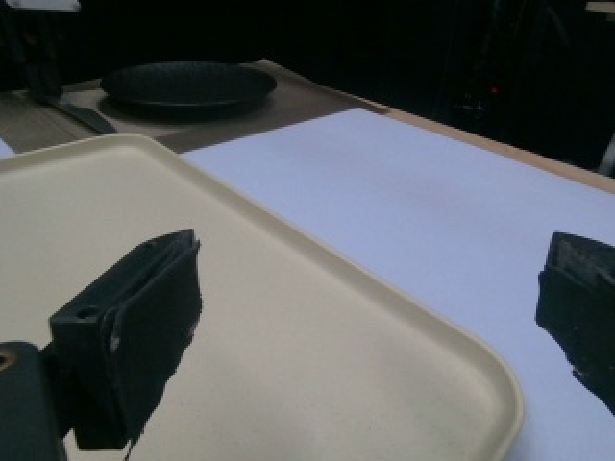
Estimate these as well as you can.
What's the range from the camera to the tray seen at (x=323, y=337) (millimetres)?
It's 210 mm away.
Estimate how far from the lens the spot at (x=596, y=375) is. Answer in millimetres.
73 mm from the camera.
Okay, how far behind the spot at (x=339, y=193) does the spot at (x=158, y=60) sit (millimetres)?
Around 304 mm deeper.
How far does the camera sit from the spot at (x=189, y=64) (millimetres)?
608 mm or so.
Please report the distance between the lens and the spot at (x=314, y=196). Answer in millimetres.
About 339 mm from the camera.
